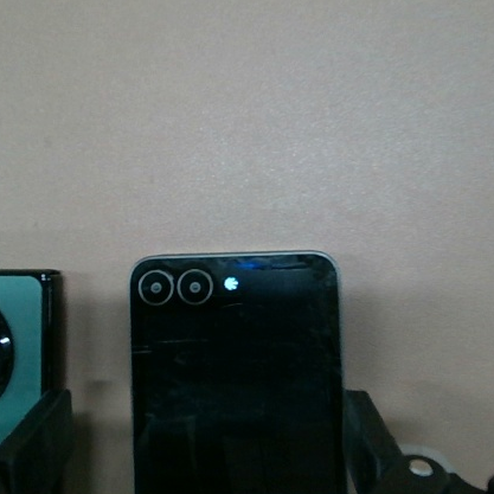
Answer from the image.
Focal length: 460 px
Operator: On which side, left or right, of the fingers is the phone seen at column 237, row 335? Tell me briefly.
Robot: Looks like right.
